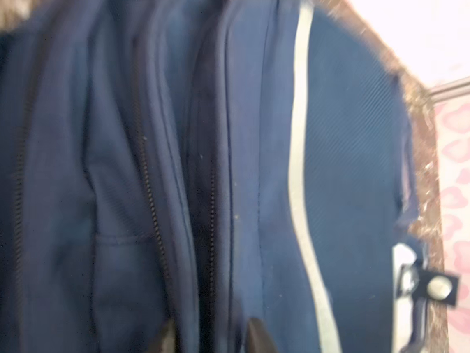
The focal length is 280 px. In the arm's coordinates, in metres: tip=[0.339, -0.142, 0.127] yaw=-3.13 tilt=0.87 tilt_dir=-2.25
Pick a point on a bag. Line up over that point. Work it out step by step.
Bag: pixel (339, 186)
Spot straight below the gripper: (208, 335)
Error right in the image ≈ 0.090 m
Error up in the image ≈ 0.055 m
Image right, in the arm's axes = (cos(yaw), sin(yaw)) = (cos(-3.13), sin(-3.13)) = (-1.000, -0.012)
Image up, in the arm's axes = (-sin(yaw), cos(yaw)) = (0.012, -1.000)
Move = error right * image right + error up * image up = 0.090 * (-1.000, -0.012) + 0.055 * (0.012, -1.000) = (-0.089, -0.056) m
New position = tip + move = (0.339, -0.142) + (-0.089, -0.056) = (0.250, -0.198) m
Distance to move = sqrt((-0.089)^2 + (-0.056)^2) = 0.105 m
Lined up before moving (within 0.02 m)? 0.105 >= 0.02, so no
